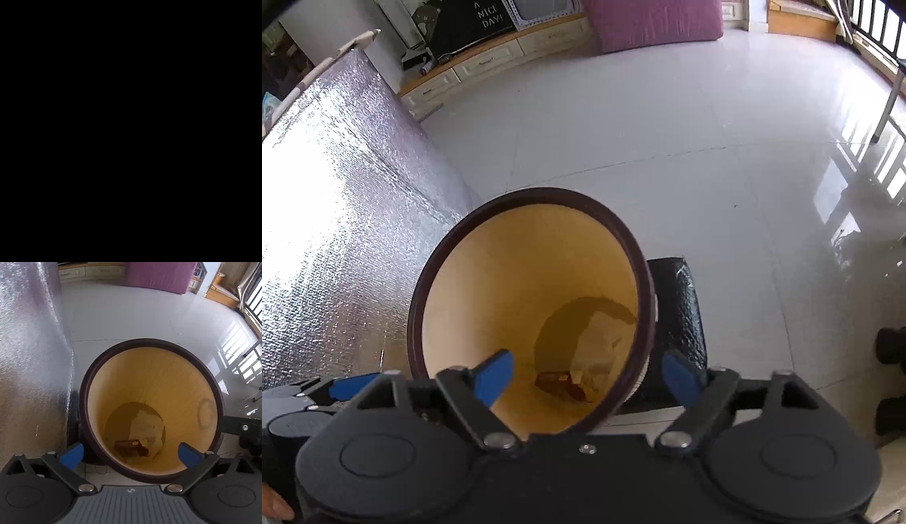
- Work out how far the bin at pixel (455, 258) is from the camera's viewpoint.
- 308mm.
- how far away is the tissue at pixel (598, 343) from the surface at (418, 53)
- 2380mm.
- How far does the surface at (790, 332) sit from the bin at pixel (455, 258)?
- 725mm.
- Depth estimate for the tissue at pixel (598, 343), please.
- 452mm.
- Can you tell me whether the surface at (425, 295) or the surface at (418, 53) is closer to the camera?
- The surface at (425, 295).
